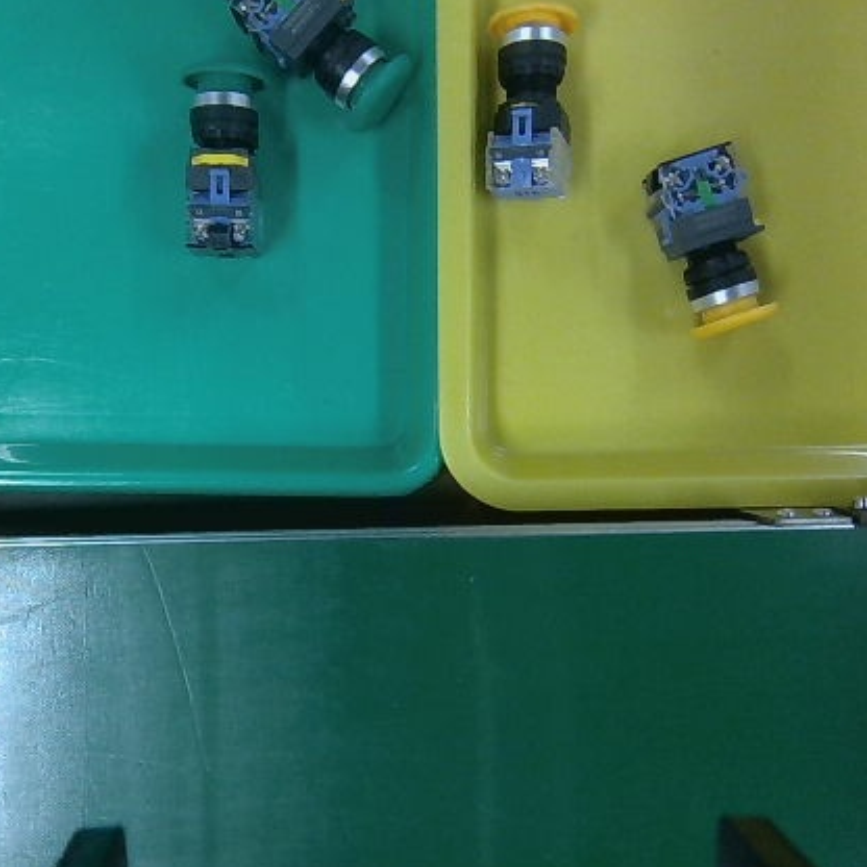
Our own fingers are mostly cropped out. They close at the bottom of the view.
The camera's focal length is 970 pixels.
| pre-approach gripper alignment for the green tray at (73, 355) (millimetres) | 139 left, 90 up |
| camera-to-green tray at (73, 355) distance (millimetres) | 454 |
